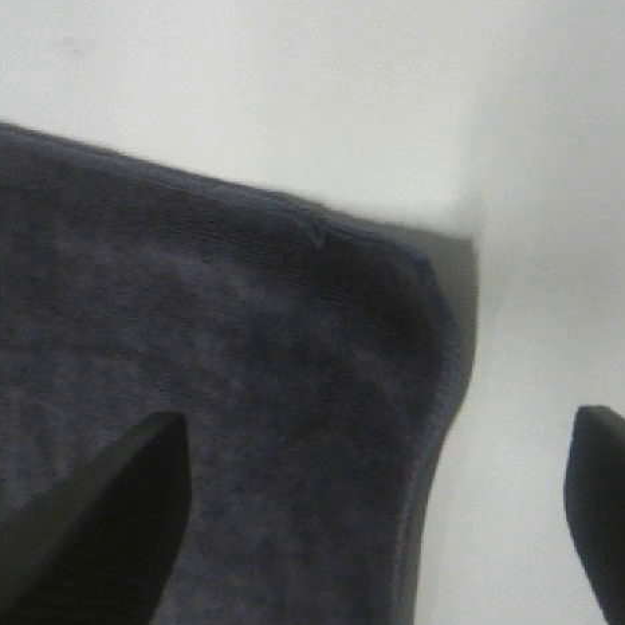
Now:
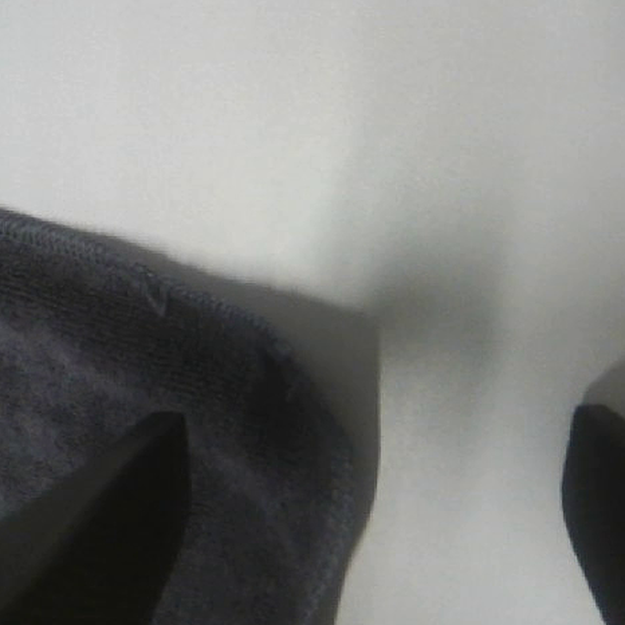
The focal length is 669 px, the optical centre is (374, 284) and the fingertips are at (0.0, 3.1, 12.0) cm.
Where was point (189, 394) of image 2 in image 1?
[338, 302]
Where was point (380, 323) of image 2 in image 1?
[481, 248]
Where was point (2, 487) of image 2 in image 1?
[168, 392]
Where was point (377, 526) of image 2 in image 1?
[471, 400]
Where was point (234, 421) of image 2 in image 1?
[370, 322]
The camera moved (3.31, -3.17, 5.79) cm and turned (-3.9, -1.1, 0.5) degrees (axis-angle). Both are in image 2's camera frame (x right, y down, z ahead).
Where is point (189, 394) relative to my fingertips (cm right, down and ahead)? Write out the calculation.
In image 1: (338, 302)
Lens distortion: small
Corrected for the turn = (338, 302) rotated by (3.9, 1.1, -0.5) degrees = (351, 257)
Shift in x = 351 - 189 = 162 px
Pixels from centre = 351 - 374 = -23 px
Depth = (focal length * move right - pixels from centre * move ahead) / shift = (669 * 3.31 - (-23) * 5.79) / 162 = (2214.39 - (-133.17)) / 162 = 2347.56 / 162 = 14.5 cm
Right of the camera = (x - centre x) * depth / focal length = (189 - 374) * 14.5 / 669 = -4.0 cm
Down from the camera = (y - centre y) * depth / focal length = (394 - 284) * 14.5 / 669 = 2.4 cm
From the fingertips = (right, down, depth) - fingertips = (-4.0, 2.4, 14.5) - (0.0, 3.1, 12.0) = (-4.0, -0.7, 2.5) cm
Between the fingers? no
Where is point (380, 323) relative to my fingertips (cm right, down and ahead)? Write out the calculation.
In image 1: (481, 248)
Lens distortion: small
Corrected for the turn = (481, 248) rotated by (3.9, 1.1, -0.5) degrees = (494, 201)
Shift in y = 201 - 323 = -122 px
Pixels from centre = 201 - 284 = -83 px
Depth = (focal length * move down - pixels from centre * move ahead) / shift = (669 * (-3.17) - (-83) * 5.79) / (-122) = (-2120.73 - (-480.57)) / (-122) = -1640.16 / (-122) = 13.4 cm
Right of the camera = (x - centre x) * depth / focal length = (380 - 374) * 13.4 / 669 = 0.1 cm
Down from the camera = (y - centre y) * depth / focal length = (323 - 284) * 13.4 / 669 = 0.8 cm
From the fingertips = (right, down, depth) - fingertips = (0.1, 0.8, 13.4) - (0.0, 3.1, 12.0) = (0.1, -2.3, 1.4) cm
Between the fingers? no
